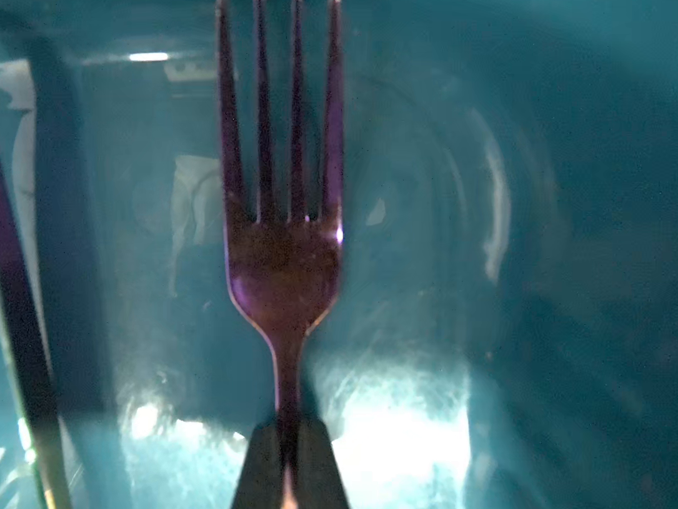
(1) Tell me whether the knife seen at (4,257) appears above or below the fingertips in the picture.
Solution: above
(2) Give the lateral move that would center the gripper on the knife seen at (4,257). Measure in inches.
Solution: left 2.1 inches
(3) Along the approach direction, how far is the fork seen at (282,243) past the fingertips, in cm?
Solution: 0.9 centimeters
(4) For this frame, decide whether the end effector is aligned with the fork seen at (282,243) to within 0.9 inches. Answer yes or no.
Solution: no
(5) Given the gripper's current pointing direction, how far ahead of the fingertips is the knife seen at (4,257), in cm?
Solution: 1.0 centimeters
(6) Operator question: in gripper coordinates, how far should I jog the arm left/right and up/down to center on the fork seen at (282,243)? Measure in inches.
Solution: right 0.1 inches, then up 1.8 inches
